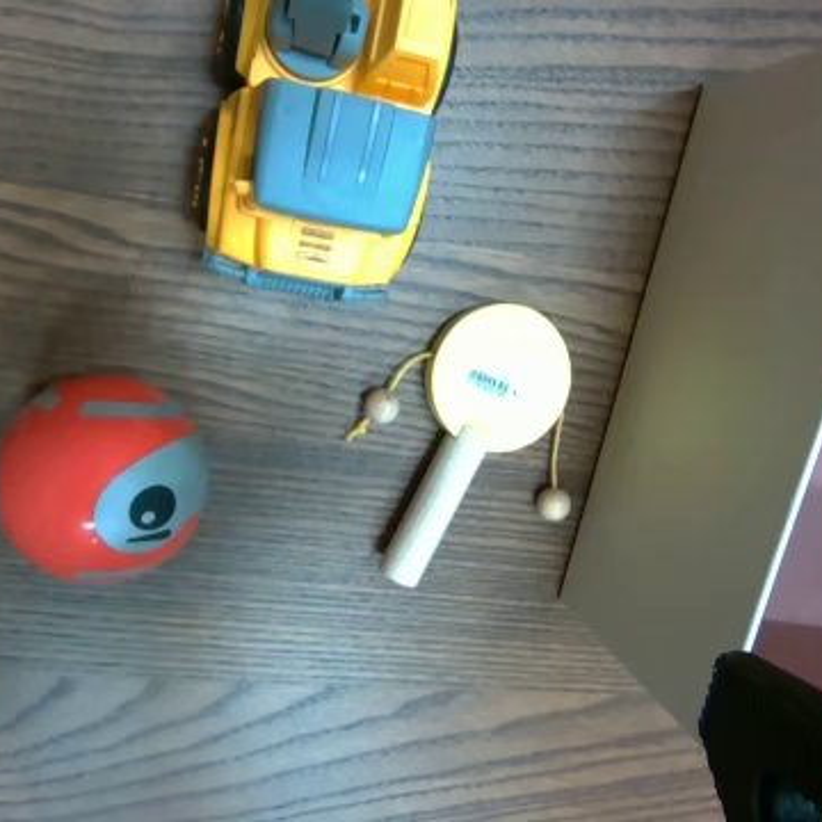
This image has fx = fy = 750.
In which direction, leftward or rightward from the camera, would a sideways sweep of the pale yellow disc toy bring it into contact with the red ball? Leftward.
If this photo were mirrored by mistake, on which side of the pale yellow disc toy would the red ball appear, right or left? Right.
